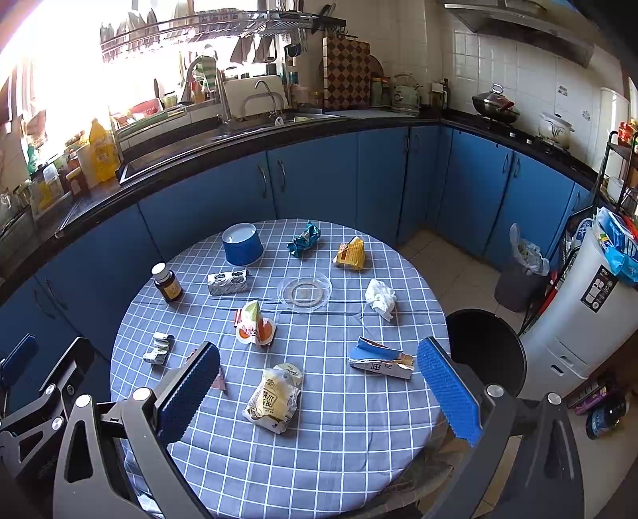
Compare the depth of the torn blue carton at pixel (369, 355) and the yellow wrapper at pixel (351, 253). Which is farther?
The yellow wrapper.
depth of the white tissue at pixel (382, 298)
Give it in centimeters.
~35.4 centimeters.
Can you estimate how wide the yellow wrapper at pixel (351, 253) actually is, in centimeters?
~4.9 centimeters.
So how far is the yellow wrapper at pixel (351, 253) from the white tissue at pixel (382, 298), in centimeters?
~11.8 centimeters.
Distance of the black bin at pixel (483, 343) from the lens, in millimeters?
~453 millimeters.
